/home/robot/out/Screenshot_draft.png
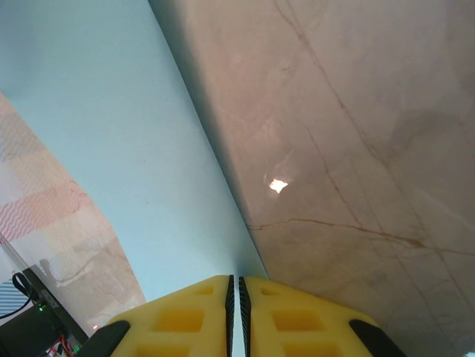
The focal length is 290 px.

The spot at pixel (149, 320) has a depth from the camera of 6.3 cm.
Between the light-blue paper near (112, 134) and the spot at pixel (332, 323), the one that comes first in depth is the spot at pixel (332, 323).
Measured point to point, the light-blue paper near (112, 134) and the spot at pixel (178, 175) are 3.7 cm apart.
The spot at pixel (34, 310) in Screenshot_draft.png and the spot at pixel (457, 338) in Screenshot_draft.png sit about 48.7 cm from each other.
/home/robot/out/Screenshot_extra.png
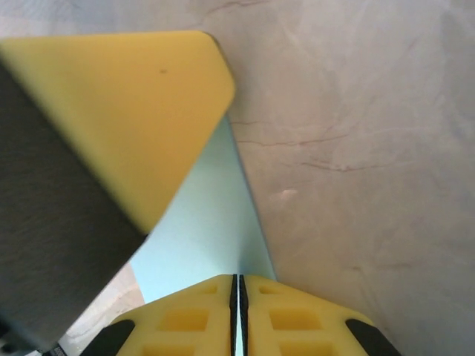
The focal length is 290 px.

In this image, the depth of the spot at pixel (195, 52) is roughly 6.2 cm.
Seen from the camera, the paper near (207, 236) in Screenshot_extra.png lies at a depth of 9.8 cm.
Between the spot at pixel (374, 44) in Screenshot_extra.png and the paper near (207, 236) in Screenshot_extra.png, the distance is 7.3 cm.
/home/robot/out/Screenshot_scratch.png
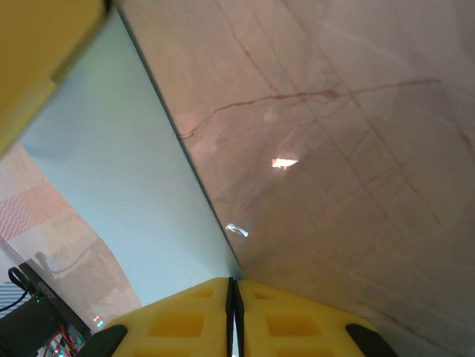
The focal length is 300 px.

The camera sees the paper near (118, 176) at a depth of 11.0 cm.
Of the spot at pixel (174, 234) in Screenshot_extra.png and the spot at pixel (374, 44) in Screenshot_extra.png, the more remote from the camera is the spot at pixel (174, 234) in Screenshot_extra.png.
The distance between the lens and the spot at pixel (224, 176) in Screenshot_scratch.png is 7.3 cm.
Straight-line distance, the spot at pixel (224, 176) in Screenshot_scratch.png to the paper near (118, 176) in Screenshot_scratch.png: 5.5 cm.
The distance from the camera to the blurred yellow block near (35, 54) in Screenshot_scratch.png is 4.2 cm.
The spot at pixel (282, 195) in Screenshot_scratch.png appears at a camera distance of 6.4 cm.
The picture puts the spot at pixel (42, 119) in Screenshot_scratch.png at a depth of 13.3 cm.
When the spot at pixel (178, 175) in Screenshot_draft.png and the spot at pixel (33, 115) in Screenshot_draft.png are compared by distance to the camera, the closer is the spot at pixel (178, 175) in Screenshot_draft.png.
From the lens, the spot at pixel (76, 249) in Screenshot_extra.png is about 4.9 cm away.
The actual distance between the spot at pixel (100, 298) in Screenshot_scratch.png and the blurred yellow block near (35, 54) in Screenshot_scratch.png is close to 23.6 cm.
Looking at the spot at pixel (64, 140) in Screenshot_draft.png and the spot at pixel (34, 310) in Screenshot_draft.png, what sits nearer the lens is the spot at pixel (64, 140) in Screenshot_draft.png.
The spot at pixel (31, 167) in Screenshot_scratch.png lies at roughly 18.3 cm from the camera.
